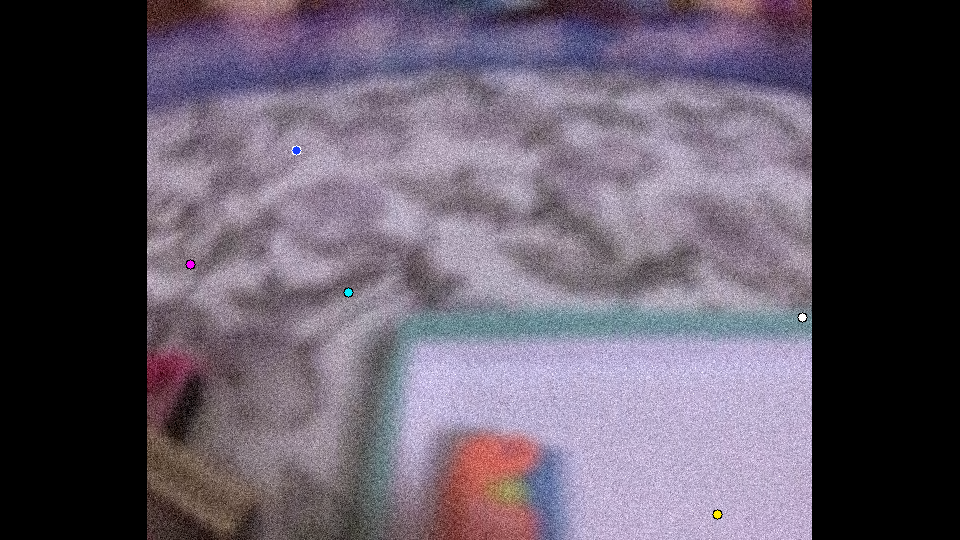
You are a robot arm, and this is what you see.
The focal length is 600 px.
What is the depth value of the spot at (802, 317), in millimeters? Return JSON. {"estimate_mm": 229}
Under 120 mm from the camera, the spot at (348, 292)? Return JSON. {"estimate": false}
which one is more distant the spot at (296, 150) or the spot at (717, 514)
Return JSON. {"estimate": "spot at (296, 150)"}
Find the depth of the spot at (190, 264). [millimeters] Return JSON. {"estimate_mm": 297}
